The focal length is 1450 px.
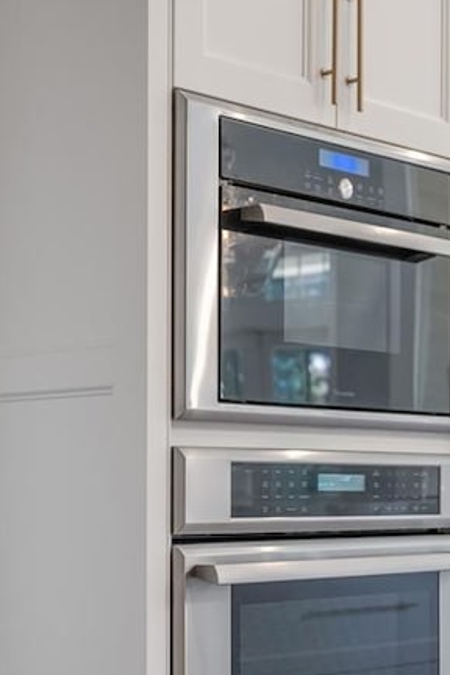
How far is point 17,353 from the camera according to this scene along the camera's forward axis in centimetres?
228

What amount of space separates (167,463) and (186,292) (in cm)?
24

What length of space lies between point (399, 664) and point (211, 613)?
0.46 metres

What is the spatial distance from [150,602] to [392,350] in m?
0.64

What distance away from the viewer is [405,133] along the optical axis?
8.12ft

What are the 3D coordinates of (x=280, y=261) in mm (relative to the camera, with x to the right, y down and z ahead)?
(84, -113, 2202)

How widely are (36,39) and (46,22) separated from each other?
1.3 inches

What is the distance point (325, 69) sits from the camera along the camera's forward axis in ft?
7.64

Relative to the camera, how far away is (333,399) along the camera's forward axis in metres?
2.27

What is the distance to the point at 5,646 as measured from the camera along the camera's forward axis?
7.44ft

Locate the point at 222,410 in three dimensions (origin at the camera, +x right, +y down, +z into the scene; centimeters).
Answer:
(0, 10, 209)

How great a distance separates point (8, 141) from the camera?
2352mm

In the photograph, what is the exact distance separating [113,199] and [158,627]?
614 mm

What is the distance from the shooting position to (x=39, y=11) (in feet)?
7.55

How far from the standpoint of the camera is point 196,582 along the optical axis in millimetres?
2035

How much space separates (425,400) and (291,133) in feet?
1.68

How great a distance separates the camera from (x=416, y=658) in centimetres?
238

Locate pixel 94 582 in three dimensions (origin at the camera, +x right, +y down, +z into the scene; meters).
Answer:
(-0.19, 0.35, 2.10)
